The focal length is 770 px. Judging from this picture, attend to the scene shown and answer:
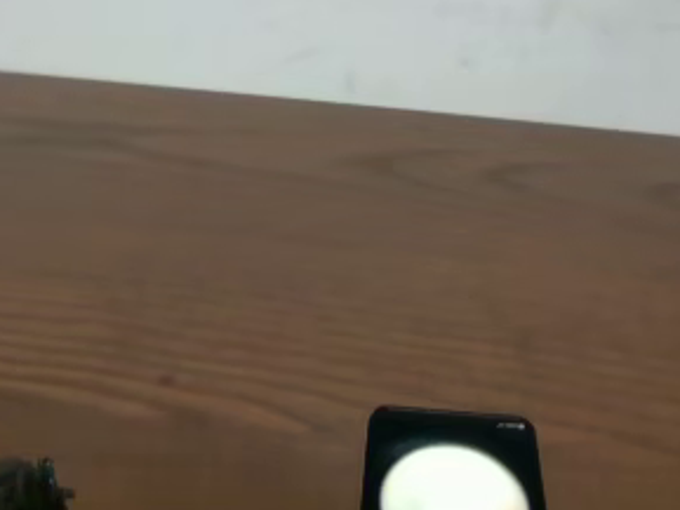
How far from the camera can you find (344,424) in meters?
0.328

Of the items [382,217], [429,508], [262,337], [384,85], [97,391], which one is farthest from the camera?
[384,85]

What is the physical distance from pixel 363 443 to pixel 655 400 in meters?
0.138

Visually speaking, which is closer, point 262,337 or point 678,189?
point 262,337

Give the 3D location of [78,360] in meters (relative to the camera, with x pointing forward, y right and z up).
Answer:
(0.357, -0.117, -0.048)

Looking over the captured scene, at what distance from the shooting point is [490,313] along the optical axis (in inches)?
15.57

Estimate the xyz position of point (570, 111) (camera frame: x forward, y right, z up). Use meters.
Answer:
(0.600, 0.186, 0.115)

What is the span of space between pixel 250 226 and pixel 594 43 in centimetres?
30.7

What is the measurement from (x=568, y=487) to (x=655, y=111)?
0.391 meters

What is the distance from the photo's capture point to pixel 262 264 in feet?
1.396

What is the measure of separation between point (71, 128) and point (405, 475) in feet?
1.259

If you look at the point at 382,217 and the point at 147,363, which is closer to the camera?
the point at 147,363

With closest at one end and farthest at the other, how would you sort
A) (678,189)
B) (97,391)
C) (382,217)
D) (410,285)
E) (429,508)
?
(429,508) → (97,391) → (410,285) → (382,217) → (678,189)

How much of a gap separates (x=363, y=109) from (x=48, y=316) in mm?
317

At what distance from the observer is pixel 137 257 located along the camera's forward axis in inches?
16.84

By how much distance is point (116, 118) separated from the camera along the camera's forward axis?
0.578m

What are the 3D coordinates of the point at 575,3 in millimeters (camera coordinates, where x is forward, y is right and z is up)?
(553, 176, 188)

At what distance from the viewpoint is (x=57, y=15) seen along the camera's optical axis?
61.1cm

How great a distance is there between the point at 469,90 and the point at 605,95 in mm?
108

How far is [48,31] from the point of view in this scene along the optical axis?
24.39 inches

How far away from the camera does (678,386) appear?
353 millimetres

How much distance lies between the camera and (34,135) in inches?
21.61
